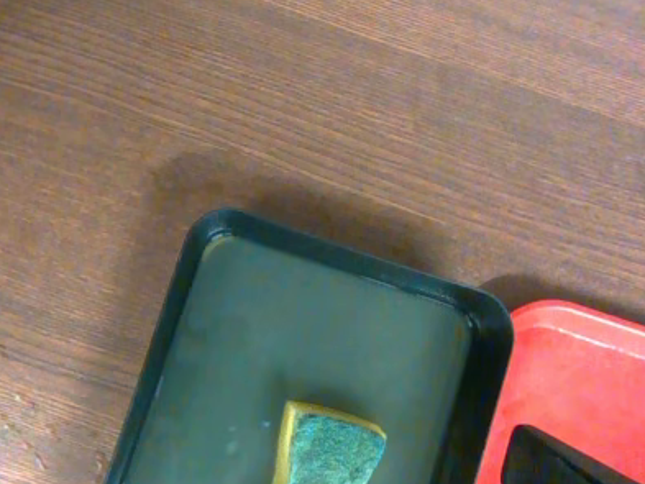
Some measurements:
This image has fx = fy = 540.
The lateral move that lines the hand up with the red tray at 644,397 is 25.0 cm to the right.
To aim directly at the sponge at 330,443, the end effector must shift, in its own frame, down.
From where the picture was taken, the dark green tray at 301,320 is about 32.5 cm away.
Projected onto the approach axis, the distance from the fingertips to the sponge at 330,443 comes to 15.1 cm.
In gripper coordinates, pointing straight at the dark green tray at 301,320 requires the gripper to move down.
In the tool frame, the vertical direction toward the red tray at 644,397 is down.
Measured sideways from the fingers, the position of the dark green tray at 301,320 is 3.4 cm to the right.
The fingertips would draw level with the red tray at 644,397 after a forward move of 19.1 cm.
